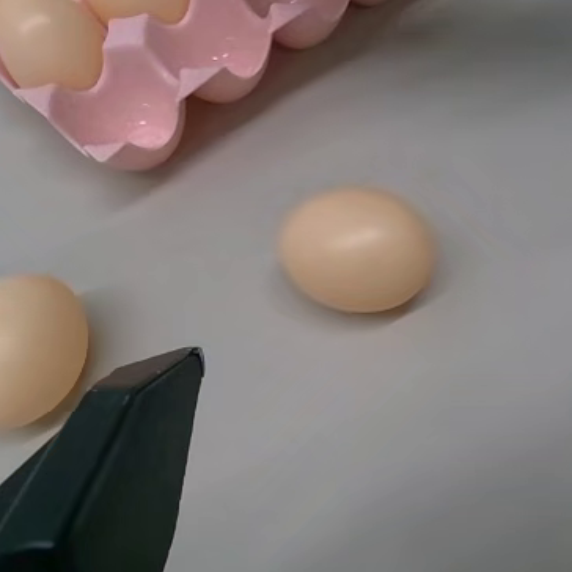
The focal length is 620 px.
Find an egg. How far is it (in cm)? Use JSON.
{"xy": [11, 344], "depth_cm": 17.4}
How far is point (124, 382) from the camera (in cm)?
8.0
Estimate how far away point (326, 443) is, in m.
0.18
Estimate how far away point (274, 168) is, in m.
0.24
